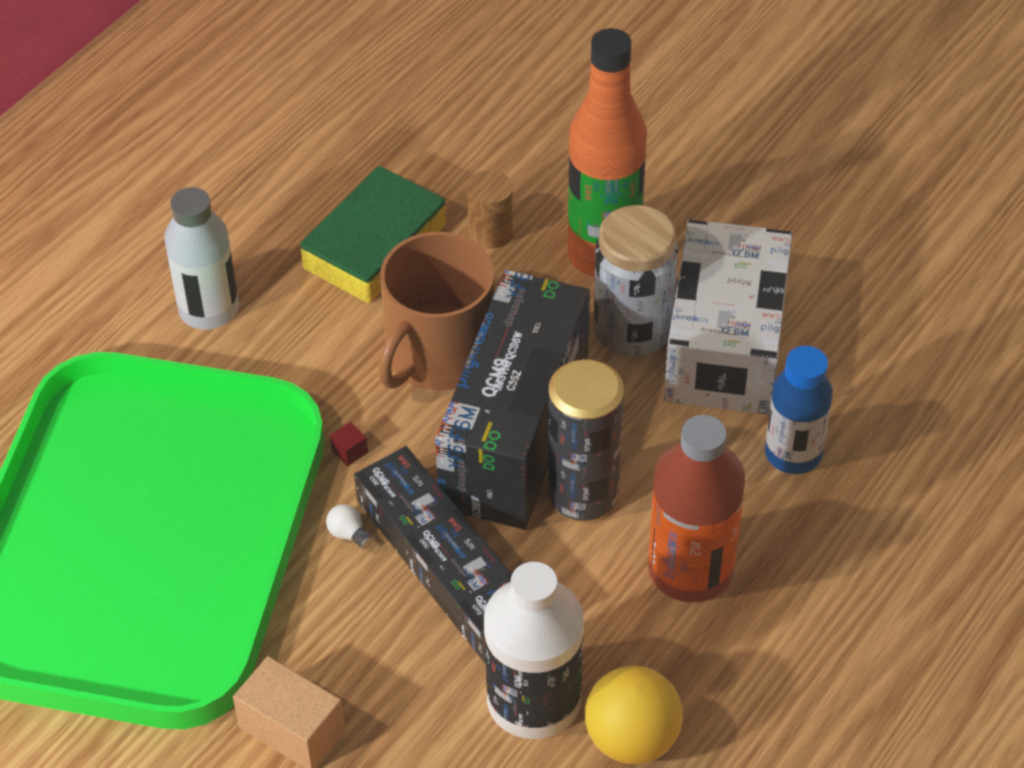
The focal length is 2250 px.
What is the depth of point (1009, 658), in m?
1.603
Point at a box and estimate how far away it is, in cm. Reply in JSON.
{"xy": [510, 398], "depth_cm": 164.0}
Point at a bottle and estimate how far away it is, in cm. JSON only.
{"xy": [200, 261], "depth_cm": 173.7}
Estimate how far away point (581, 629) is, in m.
1.500
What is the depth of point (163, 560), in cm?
165.8
